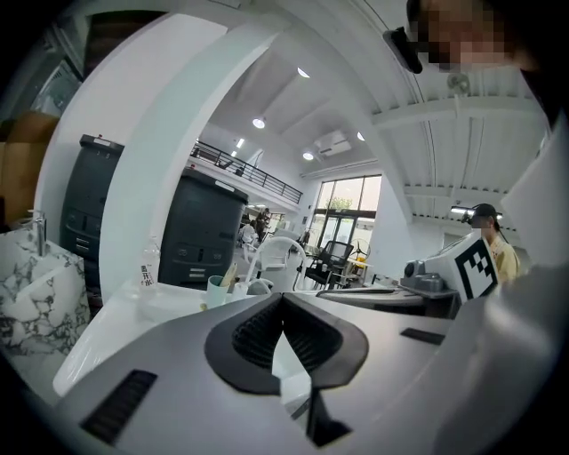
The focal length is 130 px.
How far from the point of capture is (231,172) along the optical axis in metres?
5.27

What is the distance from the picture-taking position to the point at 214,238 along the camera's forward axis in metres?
0.81

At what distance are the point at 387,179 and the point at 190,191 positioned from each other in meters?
5.65

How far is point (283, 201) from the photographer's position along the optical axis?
681.0cm

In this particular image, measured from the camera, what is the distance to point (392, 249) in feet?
11.44

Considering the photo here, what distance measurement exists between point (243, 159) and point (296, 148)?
8.498 ft

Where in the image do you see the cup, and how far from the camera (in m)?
(217, 291), 0.424 m

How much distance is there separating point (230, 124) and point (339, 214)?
5975mm

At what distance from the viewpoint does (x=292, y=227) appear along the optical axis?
714.9cm

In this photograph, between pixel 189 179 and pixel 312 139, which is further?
pixel 312 139

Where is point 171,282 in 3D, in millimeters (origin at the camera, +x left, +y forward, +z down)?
(658, 635, 319)

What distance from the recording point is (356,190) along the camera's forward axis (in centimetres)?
504.1

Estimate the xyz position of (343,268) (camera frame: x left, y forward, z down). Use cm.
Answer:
(-84.9, 170.7, 55.3)

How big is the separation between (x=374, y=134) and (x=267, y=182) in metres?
5.33

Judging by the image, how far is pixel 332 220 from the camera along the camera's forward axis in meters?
5.74

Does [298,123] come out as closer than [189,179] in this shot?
No

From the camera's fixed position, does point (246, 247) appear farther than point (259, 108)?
No

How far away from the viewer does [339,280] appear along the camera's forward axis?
1.70 m
